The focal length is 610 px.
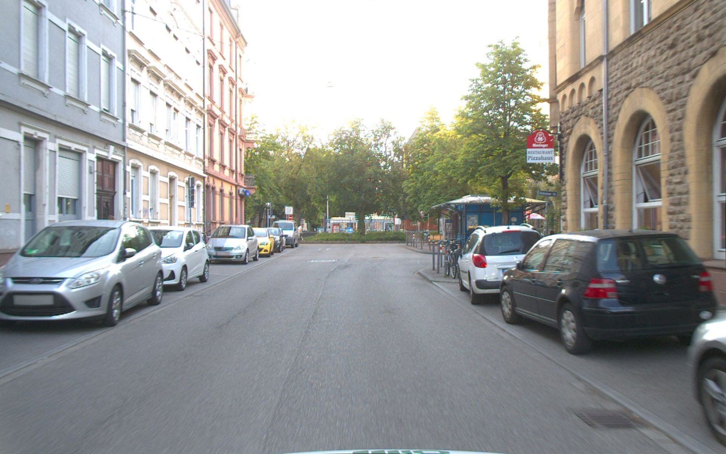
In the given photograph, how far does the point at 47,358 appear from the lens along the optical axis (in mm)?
7442

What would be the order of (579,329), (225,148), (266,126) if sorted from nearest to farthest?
(579,329), (225,148), (266,126)

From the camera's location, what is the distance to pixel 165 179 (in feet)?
94.6

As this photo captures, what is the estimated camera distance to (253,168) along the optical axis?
5413 cm

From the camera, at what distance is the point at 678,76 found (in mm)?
11754

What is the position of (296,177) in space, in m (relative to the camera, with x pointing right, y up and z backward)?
(-7.18, 4.31, -60.64)

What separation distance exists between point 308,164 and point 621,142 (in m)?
50.0

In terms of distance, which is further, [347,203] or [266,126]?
[347,203]

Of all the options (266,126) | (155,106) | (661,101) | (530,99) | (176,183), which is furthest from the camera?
(266,126)

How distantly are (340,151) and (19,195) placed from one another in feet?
165

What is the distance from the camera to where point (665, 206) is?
1232 cm

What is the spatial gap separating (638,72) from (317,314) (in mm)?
8672

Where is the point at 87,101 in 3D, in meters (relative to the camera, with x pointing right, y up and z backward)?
(-9.25, 3.81, -20.03)

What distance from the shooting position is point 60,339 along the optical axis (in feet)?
28.1

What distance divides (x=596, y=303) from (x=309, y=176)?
183 ft

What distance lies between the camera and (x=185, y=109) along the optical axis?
1281 inches

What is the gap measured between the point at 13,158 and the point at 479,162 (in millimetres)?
22912

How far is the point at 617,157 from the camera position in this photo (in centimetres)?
1449

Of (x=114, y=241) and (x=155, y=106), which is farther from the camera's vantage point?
(x=155, y=106)

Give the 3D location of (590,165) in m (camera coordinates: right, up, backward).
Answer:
(6.23, 1.54, -17.18)

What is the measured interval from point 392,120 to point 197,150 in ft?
102

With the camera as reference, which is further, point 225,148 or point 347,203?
point 347,203

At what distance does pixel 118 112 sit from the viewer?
2290 centimetres
